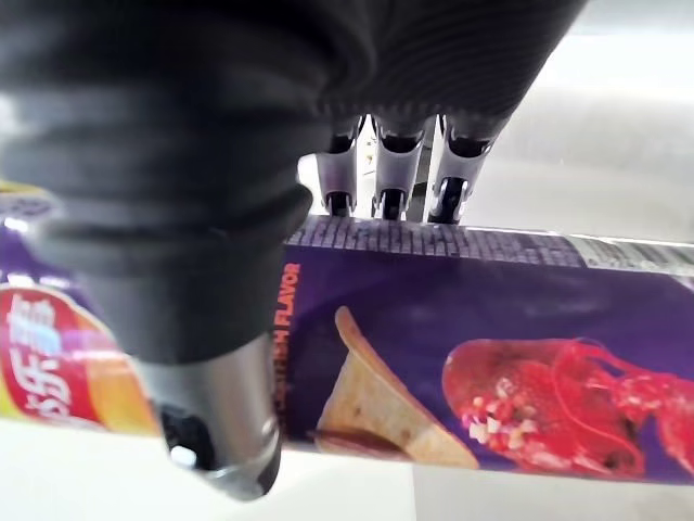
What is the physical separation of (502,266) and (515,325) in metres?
0.017

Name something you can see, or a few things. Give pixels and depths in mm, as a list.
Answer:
- chips can (455, 326): 90 mm

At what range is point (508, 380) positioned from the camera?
0.287ft

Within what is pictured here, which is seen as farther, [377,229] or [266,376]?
[377,229]

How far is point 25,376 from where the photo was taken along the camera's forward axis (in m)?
0.090

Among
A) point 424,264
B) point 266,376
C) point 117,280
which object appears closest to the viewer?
point 117,280

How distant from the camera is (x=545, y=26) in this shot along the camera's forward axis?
0.181 ft

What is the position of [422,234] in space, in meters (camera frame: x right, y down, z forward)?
(0.027, -0.012, 0.106)

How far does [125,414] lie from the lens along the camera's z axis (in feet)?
0.302

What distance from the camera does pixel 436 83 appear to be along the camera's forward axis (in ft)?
0.215

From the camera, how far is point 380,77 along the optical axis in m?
0.063

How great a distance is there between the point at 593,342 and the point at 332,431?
0.246ft

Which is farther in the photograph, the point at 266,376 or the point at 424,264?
the point at 424,264

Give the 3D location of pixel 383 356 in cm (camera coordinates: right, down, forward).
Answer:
(1.2, 2.3, 8.9)

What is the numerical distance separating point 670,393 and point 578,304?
3.2 cm

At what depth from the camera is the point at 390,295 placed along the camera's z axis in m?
0.093

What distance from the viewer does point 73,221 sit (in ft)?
0.162

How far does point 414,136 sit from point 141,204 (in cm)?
10.3
